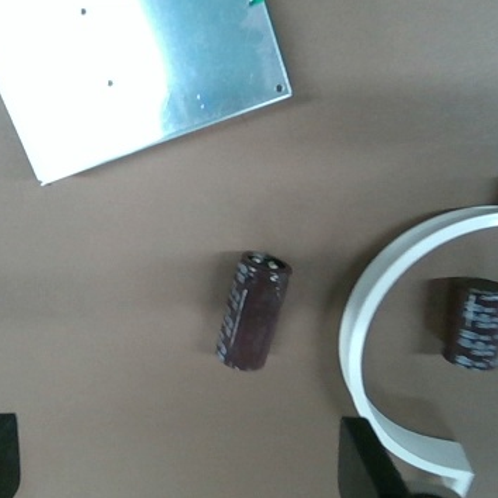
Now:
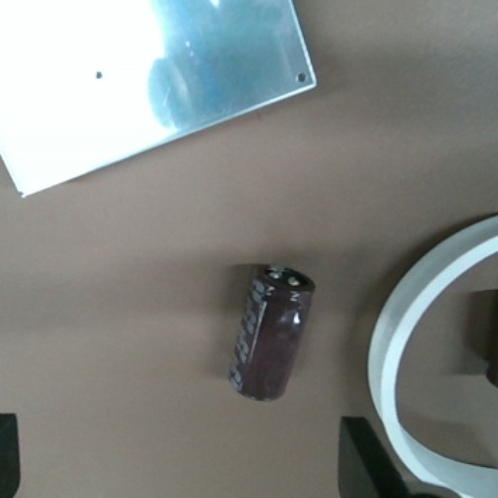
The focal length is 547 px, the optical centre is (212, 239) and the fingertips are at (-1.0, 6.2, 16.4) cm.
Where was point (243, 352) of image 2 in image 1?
[228, 327]
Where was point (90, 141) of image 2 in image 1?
[101, 138]
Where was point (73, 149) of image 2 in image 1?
[87, 145]
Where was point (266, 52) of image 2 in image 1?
[250, 67]
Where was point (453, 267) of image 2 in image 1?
[411, 253]
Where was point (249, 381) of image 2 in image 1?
[233, 353]
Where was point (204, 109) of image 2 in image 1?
[197, 113]
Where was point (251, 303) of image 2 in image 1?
[236, 284]
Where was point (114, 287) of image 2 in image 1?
[117, 272]
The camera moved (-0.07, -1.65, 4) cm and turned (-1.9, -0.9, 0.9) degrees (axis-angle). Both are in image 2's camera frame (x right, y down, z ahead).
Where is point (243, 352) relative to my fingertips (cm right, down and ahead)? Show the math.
Match in image 1: (228, 327)
Lens distortion: small
With the camera's turn undone = (228, 327) rotated by (1.9, 0.9, -0.9) degrees = (238, 308)
Disparity in y = 308 - 352 = -44 px
Pixels from centre = 308 - 239 = 69 px
Depth = (focal length * move down - pixels from centre * move ahead) / disparity = (547 * (-1.65) - 69 * 4) / (-44) = (-902.55 - 276) / (-44) = -1178.55 / (-44) = 26.8 cm
Right of the camera = (x - centre x) * depth / focal length = (243 - 212) * 26.8 / 547 = 1.5 cm
Down from the camera = (y - centre y) * depth / focal length = (352 - 239) * 26.8 / 547 = 5.5 cm
From the fingertips = (right, down, depth) - fingertips = (1.5, 5.5, 26.8) - (-1.0, 6.2, 16.4) = (2.5, -0.7, 10.4) cm
Would the fingertips close on that exact spot? no
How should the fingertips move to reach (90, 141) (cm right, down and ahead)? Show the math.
Match in image 1: (101, 138)
Lens distortion: small
With the camera's turn undone = (101, 138) rotated by (1.9, 0.9, -0.9) degrees = (107, 121)
Disparity in y = 121 - 141 = -20 px
Pixels from centre = 121 - 239 = -118 px
Depth = (focal length * move down - pixels from centre * move ahead) / disparity = (547 * (-1.65) - (-118) * 4) / (-20) = (-902.55 - (-472)) / (-20) = -430.55 / (-20) = 21.5 cm
Right of the camera = (x - centre x) * depth / focal length = (90 - 212) * 21.5 / 547 = -4.8 cm
Down from the camera = (y - centre y) * depth / focal length = (141 - 239) * 21.5 / 547 = -3.9 cm
From the fingertips = (right, down, depth) - fingertips = (-4.8, -3.9, 21.5) - (-1.0, 6.2, 16.4) = (-3.8, -10.1, 5.1) cm
Would the fingertips close on that exact spot? no
